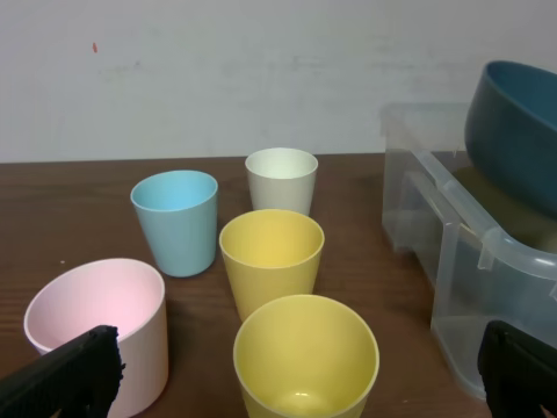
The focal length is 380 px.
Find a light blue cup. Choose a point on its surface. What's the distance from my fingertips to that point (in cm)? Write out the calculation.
Where the fingertips would meet: at (288, 343), depth ~ 9.5 cm
Light blue cup: at (175, 196), depth ~ 36.5 cm
Forward = object depth - fingertip depth = 36.5 - 9.5 = 27.0 cm
Right of the fingertips ~ -11.2 cm
Down from the fingertips ~ -4.6 cm
Straight-line distance = sqrt(forward**2 + right**2 + down**2) = sqrt(27.0**2 + (-11.2)**2 + (-4.6)**2) = 29.6 cm
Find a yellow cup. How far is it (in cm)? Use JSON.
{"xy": [270, 239], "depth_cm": 31.8}
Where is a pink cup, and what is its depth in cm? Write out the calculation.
Location: (108, 292)
Edge pixels: (60, 276), (167, 376)
Size in the image = sqrt((167 - 60)**2 + (376 - 276)**2) = 146 px
Real size ~ 9.6 cm
Distance from the camera = focal length * real size / size in the image = 380 * 9.6 / 146 = 25.0 cm
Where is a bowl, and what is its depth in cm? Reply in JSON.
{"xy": [530, 158], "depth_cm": 22.8}
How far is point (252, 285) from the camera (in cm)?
26.1
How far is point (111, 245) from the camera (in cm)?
40.1
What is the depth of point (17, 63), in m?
0.502
